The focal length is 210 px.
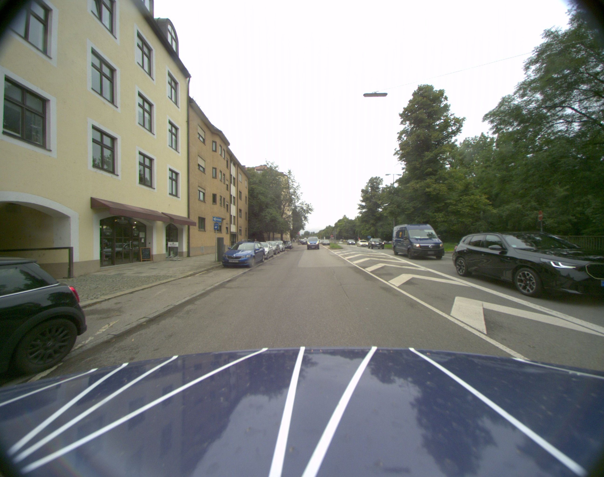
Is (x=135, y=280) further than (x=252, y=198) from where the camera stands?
No

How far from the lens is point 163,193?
14062 mm

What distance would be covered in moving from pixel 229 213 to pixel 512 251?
1039 inches

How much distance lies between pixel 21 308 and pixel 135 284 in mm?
6292

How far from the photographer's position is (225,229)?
25.9 m

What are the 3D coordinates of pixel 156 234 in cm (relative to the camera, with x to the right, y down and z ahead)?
(-920, -41, 1329)

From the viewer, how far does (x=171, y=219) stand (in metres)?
13.9

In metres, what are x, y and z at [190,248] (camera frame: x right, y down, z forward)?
(-9.26, 0.62, 17.43)

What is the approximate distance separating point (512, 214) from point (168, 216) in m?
55.2

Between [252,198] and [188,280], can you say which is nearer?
[188,280]

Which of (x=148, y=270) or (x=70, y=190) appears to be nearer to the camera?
(x=70, y=190)

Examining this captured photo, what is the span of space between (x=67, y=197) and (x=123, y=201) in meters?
2.65

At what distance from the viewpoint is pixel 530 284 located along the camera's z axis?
17.1 ft

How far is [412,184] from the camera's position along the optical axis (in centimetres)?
2626

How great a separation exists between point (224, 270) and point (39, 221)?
722 cm

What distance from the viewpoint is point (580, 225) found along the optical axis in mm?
49843

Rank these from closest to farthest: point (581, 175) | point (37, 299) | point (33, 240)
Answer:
point (37, 299) → point (33, 240) → point (581, 175)

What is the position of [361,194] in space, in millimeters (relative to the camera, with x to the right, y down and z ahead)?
(14238, -11228, 51888)

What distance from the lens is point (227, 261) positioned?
11.5 meters

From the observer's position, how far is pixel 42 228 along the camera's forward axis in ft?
27.1

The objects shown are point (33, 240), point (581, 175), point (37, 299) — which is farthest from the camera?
point (581, 175)

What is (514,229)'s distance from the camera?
151 ft

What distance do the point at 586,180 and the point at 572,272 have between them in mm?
9072
